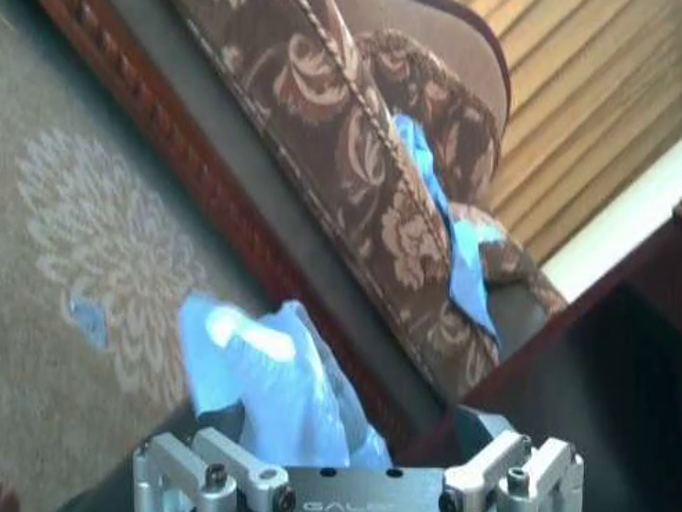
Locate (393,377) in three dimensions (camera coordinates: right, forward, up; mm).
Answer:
(147, 1274, -256)

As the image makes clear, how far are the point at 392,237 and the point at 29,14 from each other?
76.5cm

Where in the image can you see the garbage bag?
[273, 379]

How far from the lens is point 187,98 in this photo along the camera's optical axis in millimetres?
832

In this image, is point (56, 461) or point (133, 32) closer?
point (56, 461)

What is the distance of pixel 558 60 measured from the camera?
272.2 centimetres

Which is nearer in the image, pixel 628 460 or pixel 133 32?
pixel 628 460

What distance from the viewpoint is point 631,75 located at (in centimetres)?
287.1

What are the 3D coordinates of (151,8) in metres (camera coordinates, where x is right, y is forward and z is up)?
(-0.319, 0.753, 0.311)

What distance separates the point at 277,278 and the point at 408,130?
0.592 meters

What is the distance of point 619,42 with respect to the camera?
2.768m

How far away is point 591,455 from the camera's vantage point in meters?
0.694

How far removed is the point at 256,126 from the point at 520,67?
2312 mm

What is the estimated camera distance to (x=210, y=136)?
86.9 centimetres

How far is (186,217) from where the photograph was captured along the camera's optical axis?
1014mm

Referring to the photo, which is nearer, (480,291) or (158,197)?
(158,197)

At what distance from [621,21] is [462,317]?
2374 millimetres

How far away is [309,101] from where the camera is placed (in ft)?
2.687
